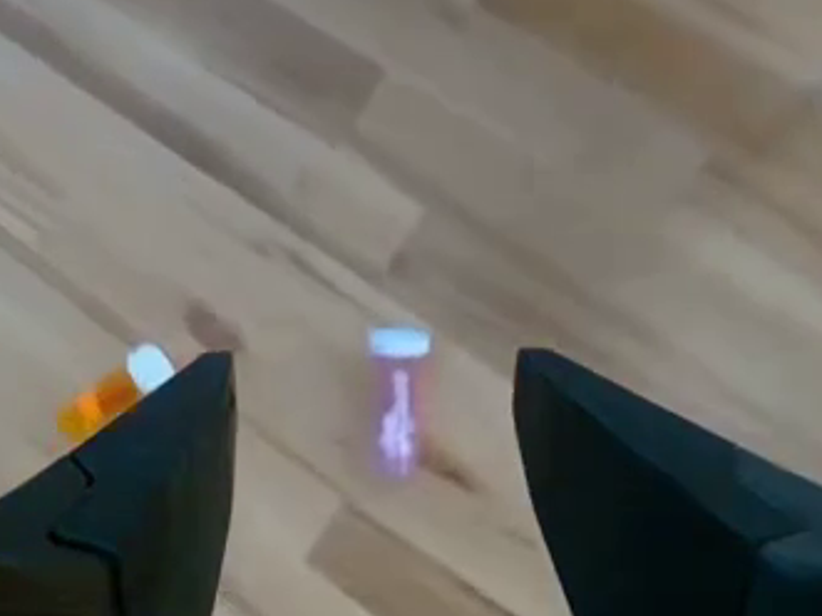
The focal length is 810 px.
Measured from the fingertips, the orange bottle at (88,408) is 33.6 centimetres away.
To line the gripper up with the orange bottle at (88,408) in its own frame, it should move 12.8 centimetres to the left and 16.8 centimetres down.
